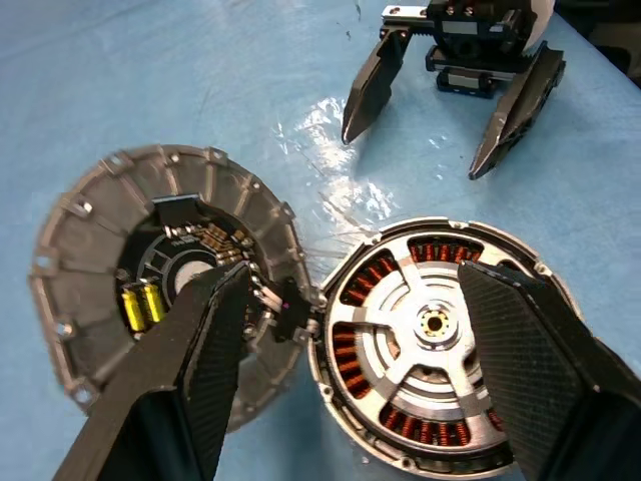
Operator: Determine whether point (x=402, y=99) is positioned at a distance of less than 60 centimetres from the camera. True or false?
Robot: true
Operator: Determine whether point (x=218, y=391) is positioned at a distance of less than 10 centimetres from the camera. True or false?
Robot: true
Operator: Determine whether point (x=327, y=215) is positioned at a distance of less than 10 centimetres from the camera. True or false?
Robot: false
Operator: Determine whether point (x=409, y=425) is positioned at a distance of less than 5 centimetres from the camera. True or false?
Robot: false
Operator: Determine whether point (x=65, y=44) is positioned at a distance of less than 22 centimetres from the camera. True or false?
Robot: false
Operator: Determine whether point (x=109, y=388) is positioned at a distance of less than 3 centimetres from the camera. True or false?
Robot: false
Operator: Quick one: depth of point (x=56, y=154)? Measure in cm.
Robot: Roughly 33 centimetres from the viewpoint.
